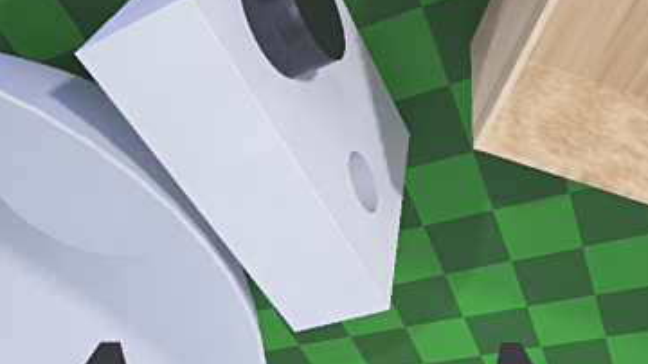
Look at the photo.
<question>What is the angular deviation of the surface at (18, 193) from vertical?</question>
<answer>approximately 90 degrees</answer>
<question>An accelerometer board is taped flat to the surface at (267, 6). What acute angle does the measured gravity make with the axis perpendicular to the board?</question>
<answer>approximately 32 degrees</answer>
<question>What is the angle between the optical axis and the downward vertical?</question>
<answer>approximately 38 degrees</answer>
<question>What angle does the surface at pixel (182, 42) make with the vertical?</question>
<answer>approximately 90 degrees</answer>
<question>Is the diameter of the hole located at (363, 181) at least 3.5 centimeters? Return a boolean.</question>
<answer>false</answer>
